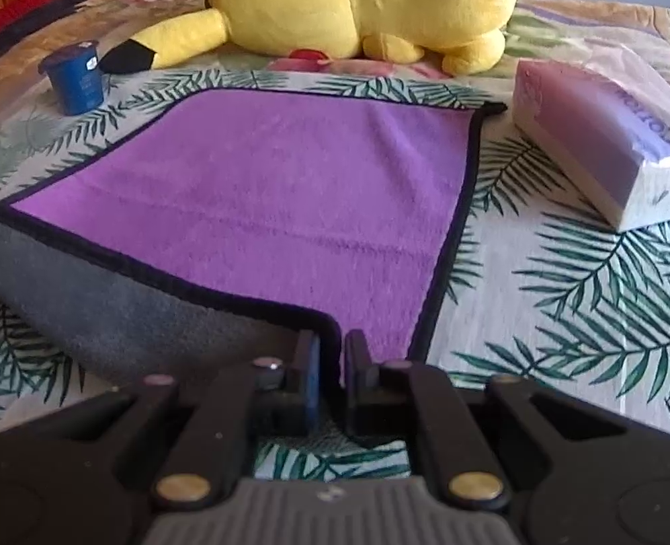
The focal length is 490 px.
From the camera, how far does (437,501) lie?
0.186ft

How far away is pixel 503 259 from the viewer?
26.9 centimetres

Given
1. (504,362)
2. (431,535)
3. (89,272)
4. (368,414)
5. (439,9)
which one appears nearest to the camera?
(431,535)

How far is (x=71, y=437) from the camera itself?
69 mm

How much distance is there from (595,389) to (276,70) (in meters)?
0.471

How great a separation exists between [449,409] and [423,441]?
0.010 meters

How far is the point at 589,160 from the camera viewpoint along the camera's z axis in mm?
290

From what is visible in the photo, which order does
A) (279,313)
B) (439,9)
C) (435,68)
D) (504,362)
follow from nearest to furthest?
(279,313)
(504,362)
(439,9)
(435,68)

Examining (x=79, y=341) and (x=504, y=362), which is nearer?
(x=79, y=341)

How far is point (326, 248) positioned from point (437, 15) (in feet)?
1.153

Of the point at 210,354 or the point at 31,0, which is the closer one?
the point at 210,354

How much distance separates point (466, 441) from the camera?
0.069 meters

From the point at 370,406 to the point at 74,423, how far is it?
0.177ft

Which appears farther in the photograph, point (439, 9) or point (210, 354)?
point (439, 9)

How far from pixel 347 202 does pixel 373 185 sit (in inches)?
0.97

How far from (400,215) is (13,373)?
0.242 metres

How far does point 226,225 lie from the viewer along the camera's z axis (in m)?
0.300

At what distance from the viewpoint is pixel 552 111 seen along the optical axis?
0.318 m

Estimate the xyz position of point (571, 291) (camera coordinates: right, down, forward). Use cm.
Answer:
(12.7, 1.2, 24.8)

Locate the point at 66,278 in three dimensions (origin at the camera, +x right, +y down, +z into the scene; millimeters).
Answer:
(-106, 5, 177)

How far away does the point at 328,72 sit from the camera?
0.512 m

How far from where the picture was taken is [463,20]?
47.7cm

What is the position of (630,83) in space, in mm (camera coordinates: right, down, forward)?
(209, -127, 287)
